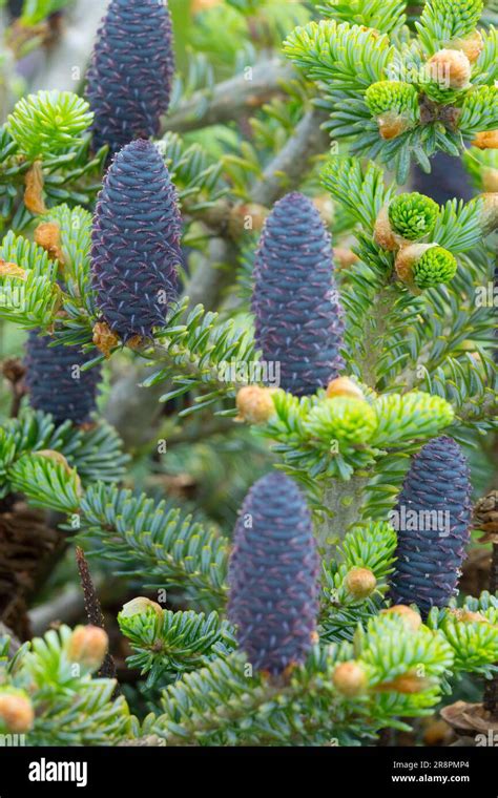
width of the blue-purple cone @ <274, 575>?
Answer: 2.5 centimetres
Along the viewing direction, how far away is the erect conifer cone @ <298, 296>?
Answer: 47.5 centimetres
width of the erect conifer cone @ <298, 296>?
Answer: 2.6 centimetres
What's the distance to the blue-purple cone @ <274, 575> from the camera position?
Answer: 43.3 centimetres
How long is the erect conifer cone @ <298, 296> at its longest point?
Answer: 6.2 centimetres
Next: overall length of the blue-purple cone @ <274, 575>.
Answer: 5.7 centimetres
